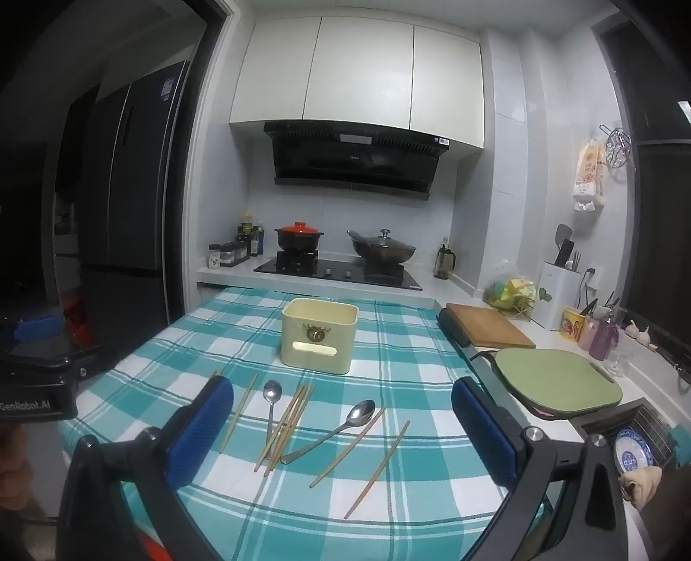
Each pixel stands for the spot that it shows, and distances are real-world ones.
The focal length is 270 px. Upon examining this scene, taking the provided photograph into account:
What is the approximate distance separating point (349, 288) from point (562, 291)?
854mm

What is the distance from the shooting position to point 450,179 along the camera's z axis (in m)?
1.395

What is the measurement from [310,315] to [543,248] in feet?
3.167

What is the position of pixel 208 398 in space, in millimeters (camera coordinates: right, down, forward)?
(-51, 39, 89)

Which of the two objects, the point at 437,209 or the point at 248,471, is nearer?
the point at 248,471

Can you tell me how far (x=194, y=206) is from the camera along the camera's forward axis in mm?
929

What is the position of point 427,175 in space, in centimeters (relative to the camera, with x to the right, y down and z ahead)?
(46.4, -65.7, 125.8)

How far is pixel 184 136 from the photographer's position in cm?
79.8

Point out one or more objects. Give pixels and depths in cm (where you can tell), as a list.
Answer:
- wooden board (488,330): 68.3 cm
- green cutting board (557,382): 42.9 cm
- cream utensil holder (318,337): 54.7 cm
- blue plate (633,449)
- teal checked tablecloth (410,358): 66.4 cm

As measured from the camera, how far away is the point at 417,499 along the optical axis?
276mm

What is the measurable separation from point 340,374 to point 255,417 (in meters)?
0.223

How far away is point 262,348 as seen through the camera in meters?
0.635

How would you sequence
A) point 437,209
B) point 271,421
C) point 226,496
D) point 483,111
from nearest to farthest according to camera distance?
point 226,496, point 271,421, point 483,111, point 437,209

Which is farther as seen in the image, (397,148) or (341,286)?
(397,148)

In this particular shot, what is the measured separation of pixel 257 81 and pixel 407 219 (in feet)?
3.770

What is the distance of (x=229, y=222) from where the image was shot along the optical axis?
1300 millimetres

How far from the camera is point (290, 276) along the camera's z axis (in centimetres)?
110.1

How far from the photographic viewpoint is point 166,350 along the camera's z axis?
54.5cm
